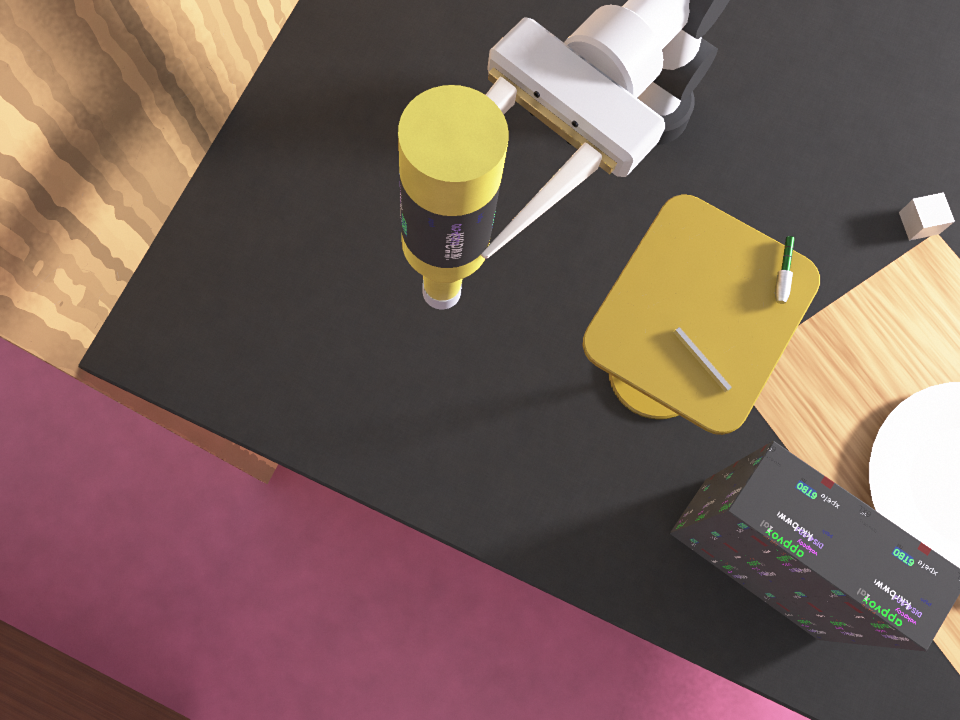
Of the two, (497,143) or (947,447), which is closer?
(497,143)

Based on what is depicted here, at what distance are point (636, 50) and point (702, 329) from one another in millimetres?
207

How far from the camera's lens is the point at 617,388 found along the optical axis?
855 millimetres

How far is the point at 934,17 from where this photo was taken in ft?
3.18

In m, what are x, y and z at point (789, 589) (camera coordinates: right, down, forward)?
(0.243, 0.180, 0.708)

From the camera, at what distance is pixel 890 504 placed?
820 mm

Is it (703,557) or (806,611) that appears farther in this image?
(703,557)

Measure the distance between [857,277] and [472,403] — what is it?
40.0cm

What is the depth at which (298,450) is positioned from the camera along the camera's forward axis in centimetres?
84.9

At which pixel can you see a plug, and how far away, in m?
(785, 273), 0.678 m

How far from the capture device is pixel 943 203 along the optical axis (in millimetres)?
877

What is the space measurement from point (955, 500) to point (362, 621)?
104.8cm

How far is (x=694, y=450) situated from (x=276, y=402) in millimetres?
398

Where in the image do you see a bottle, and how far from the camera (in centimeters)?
(449, 185), 48.5 centimeters

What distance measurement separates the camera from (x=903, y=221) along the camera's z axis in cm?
90.4

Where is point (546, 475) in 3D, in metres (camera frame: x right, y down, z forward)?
(0.062, 0.108, 0.842)

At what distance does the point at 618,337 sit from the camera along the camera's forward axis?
677 millimetres

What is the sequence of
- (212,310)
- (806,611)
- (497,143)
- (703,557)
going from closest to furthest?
(497,143), (806,611), (703,557), (212,310)

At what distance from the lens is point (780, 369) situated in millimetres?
867
